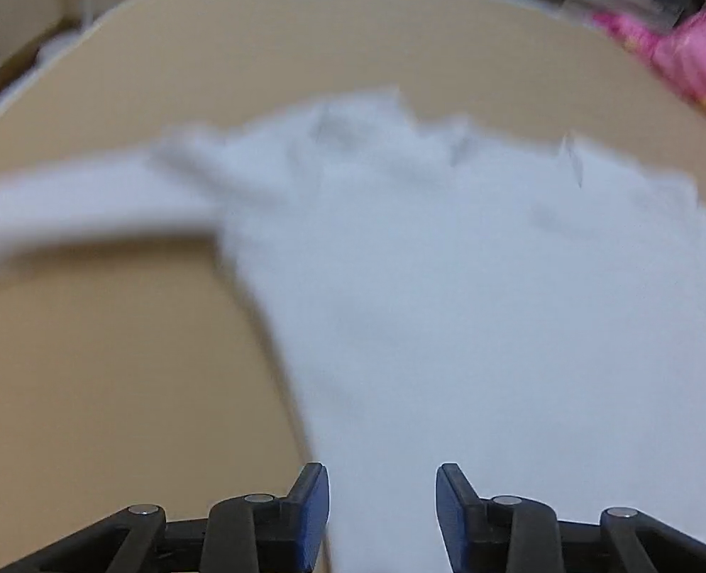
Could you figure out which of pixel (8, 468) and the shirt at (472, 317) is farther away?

The shirt at (472, 317)

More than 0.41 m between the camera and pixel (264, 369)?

No

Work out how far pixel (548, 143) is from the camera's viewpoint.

0.545 m

